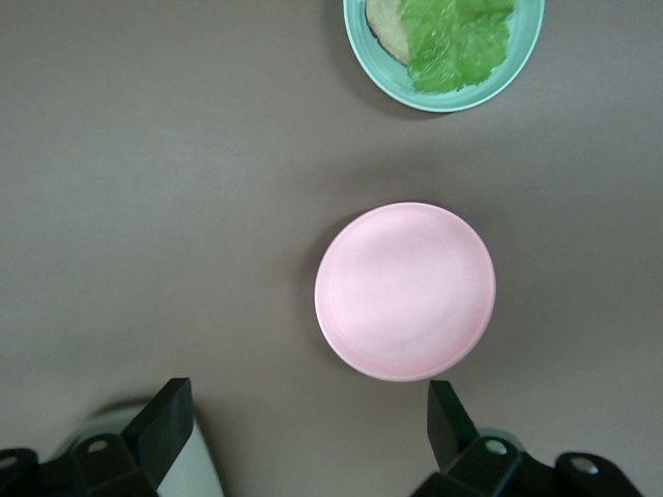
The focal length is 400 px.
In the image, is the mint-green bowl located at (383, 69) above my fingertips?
yes
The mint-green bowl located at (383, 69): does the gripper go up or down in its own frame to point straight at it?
up
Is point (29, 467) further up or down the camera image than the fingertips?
down
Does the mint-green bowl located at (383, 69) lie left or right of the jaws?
right
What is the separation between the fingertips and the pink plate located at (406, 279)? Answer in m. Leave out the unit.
0.308
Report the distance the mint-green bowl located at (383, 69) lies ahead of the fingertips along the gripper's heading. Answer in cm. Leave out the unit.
26.4
